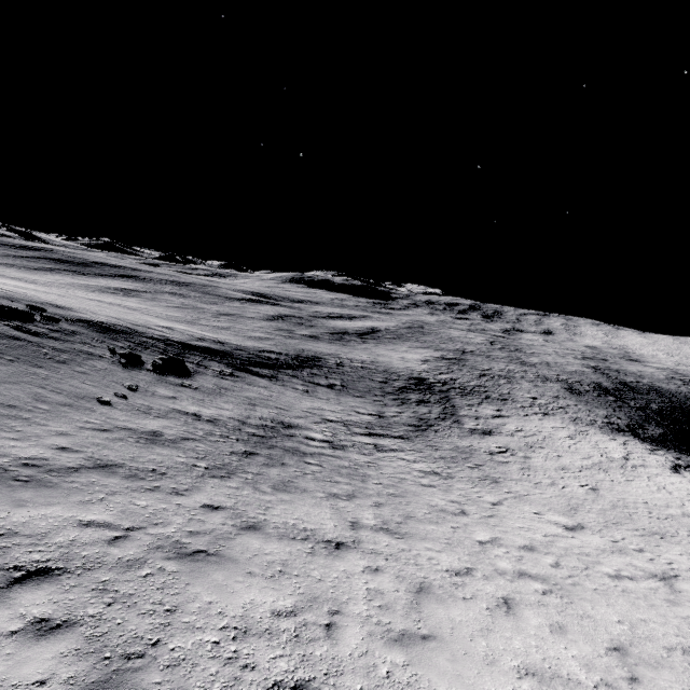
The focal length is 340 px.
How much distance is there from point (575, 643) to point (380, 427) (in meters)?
17.5

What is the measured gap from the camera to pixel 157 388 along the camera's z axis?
57.1ft

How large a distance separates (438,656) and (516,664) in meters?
1.56

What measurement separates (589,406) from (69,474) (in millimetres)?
50166

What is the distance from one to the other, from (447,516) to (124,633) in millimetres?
10865

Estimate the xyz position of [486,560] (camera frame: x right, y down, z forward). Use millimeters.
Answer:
(4141, 6283, 10078)

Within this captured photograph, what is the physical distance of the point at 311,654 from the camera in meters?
5.20

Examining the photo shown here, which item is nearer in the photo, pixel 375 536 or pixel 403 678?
pixel 403 678

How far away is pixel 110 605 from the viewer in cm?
496

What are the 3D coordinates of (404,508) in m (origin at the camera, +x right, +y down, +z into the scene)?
(2.18, 5.95, 12.56)

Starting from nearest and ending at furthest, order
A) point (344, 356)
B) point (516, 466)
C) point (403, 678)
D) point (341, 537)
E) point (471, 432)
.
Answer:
point (403, 678) < point (341, 537) < point (516, 466) < point (471, 432) < point (344, 356)

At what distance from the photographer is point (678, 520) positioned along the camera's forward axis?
54.9 ft

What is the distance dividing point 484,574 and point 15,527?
33.9 ft

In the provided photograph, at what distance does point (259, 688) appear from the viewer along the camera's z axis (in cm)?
445

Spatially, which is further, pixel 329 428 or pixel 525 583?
pixel 329 428

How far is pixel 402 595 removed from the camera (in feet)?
24.1

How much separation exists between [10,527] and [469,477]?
60.1ft

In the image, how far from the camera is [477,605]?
7.68 metres

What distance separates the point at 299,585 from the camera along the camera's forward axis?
6688 millimetres

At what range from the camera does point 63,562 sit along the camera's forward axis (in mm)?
5434

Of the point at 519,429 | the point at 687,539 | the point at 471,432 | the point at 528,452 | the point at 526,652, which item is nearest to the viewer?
the point at 526,652

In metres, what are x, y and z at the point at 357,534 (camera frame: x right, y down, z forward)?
(0.35, 5.30, 9.66)
